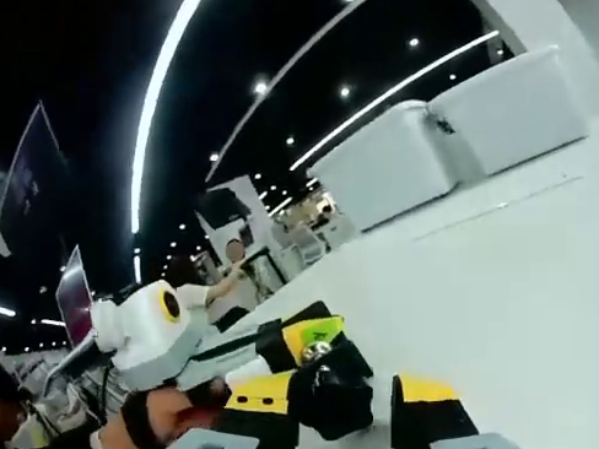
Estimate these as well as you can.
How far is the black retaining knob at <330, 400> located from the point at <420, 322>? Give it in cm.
About 10.8 centimetres, straight-line.
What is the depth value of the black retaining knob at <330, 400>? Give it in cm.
Close to 9.2 centimetres.
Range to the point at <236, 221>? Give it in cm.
217.2 centimetres or so.
